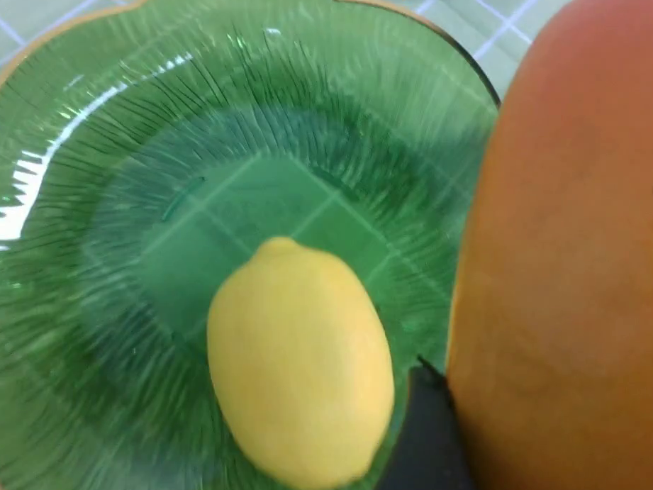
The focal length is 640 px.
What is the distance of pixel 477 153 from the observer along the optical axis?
0.313 metres

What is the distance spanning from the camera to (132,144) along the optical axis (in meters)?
0.306

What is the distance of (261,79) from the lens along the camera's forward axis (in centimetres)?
32.5

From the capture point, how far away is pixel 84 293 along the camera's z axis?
0.283 meters

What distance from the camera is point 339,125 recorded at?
0.332 metres

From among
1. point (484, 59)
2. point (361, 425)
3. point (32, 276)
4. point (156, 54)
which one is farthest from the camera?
point (484, 59)

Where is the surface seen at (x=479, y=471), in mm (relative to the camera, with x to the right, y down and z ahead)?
(21, 32, 89)

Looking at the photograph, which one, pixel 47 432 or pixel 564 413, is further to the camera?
pixel 47 432

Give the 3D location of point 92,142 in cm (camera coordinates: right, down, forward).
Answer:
(-10.4, -4.6, 29.5)

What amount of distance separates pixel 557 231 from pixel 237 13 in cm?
26.1

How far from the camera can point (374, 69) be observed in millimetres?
321

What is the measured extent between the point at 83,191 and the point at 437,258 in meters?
0.166

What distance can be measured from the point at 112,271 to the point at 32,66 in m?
0.091

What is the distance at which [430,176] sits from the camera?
1.062ft

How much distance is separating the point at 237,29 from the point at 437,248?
0.143 metres

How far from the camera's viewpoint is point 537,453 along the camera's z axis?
0.081m

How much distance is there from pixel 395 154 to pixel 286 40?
7.7 centimetres

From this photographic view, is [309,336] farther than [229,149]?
No

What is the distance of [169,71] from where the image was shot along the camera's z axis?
0.307 meters

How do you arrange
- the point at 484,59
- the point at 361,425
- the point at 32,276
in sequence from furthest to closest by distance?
the point at 484,59 > the point at 32,276 > the point at 361,425

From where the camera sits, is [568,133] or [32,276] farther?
[32,276]

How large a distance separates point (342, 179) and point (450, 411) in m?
0.238

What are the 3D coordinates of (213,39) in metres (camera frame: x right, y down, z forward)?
(-0.054, -0.098, 0.310)
